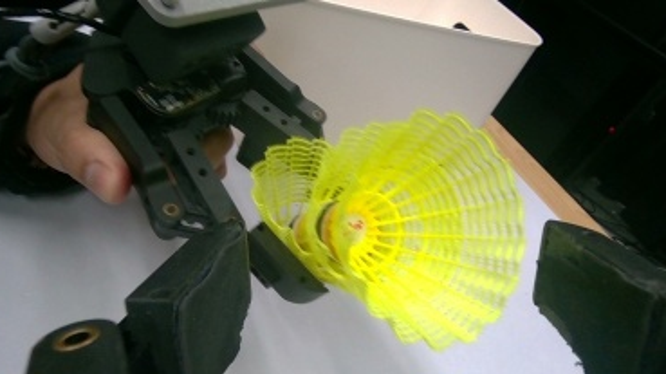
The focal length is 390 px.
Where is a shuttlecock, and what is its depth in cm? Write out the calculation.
Pixel: (392, 208)
Endpoints: (315, 141), (514, 289)
Size in the image = √((514 - 315)² + (289 - 141)²) = 248 px
Real size ≈ 10.3 cm
Depth = focal length × real size / size in the image = 390 × 10.3 / 248 = 16.2 cm
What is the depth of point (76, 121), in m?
0.157
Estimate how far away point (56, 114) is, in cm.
17.1
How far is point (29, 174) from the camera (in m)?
0.233
